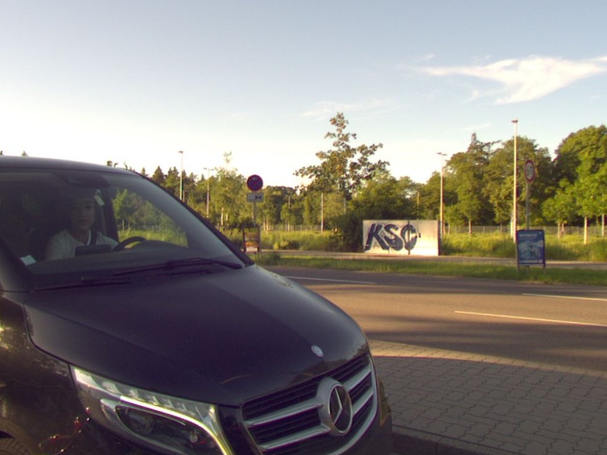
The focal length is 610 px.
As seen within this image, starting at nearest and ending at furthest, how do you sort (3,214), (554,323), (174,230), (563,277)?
(174,230), (3,214), (554,323), (563,277)

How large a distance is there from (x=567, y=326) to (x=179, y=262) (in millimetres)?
6959

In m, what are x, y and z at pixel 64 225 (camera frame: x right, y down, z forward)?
(-1.62, -0.01, 3.96)

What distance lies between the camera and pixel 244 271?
3449mm

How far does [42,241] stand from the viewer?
12.6 ft

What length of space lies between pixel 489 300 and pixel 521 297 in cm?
89

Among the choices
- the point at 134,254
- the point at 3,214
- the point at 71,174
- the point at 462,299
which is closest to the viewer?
the point at 134,254

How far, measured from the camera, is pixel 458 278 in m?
17.0

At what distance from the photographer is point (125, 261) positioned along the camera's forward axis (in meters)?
2.96

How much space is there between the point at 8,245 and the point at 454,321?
6709 millimetres

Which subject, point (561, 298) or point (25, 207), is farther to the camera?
point (561, 298)

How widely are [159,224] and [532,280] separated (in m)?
14.1

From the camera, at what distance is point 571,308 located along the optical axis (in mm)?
10763

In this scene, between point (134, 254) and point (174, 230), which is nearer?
point (134, 254)

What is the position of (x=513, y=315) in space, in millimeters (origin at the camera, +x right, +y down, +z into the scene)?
(3049, 1257, 9858)

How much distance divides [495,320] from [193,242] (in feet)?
21.2

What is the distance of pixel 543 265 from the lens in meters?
16.8

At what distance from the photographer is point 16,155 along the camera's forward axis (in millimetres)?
3660

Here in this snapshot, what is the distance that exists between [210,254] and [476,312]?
7.24m

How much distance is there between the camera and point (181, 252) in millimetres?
3454

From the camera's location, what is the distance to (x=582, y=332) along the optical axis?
333 inches

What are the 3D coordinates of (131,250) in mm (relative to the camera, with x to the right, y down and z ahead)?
(-1030, 135, 3553)

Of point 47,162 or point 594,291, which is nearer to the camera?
point 47,162
